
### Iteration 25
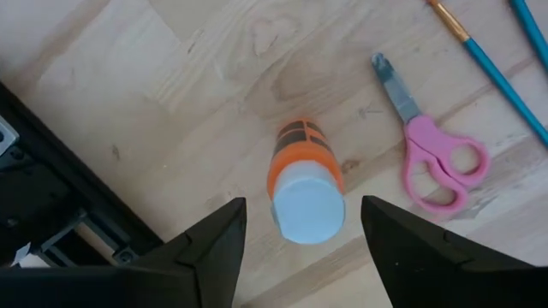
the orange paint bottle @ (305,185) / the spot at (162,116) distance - 0.144 m
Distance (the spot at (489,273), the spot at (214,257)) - 0.058 m
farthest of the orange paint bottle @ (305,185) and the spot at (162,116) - The spot at (162,116)

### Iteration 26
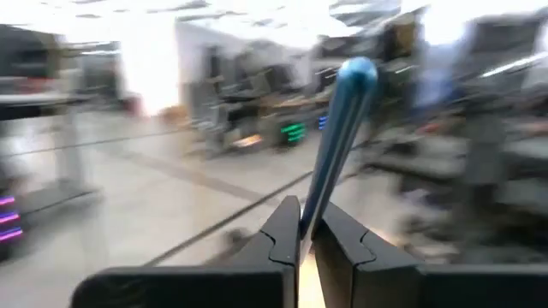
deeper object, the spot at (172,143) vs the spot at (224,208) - The spot at (172,143)

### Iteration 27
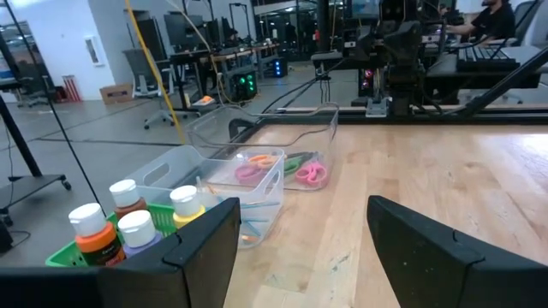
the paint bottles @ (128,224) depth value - 0.239 m
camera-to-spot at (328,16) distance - 1.094 m
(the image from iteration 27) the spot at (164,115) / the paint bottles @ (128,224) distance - 4.460 m
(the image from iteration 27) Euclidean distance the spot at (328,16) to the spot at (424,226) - 1.180 m
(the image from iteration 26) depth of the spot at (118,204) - 2.661 m
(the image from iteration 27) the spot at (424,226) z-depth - 0.077 m
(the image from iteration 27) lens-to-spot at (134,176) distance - 0.390 m
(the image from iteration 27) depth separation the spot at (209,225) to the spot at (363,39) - 0.402 m
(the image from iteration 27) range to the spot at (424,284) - 0.073 m
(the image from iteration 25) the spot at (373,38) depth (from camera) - 0.174 m
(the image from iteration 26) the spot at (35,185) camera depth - 2.695 m
